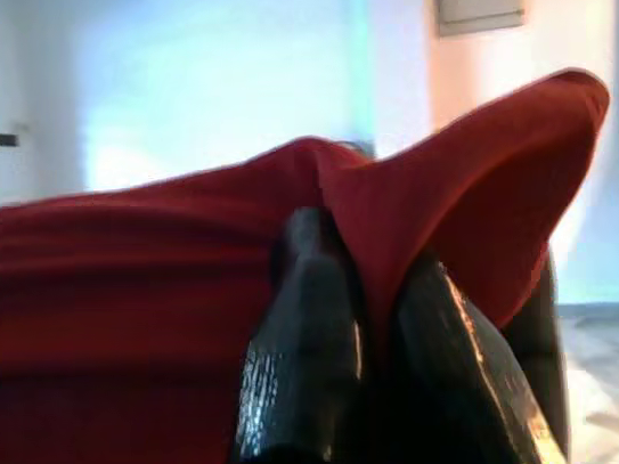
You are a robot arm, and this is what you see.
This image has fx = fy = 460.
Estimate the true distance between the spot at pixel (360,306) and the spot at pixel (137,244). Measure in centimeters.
Approx. 6.7cm
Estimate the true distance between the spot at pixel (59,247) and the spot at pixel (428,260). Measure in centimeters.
Approx. 9.2cm
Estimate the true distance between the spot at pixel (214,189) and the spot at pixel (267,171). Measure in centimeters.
Approx. 1.5cm
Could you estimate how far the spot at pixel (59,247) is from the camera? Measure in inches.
Approx. 4.4in
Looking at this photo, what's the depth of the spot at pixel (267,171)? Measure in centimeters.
Approx. 11.8cm
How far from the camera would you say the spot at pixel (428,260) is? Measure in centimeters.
Approx. 6.5cm
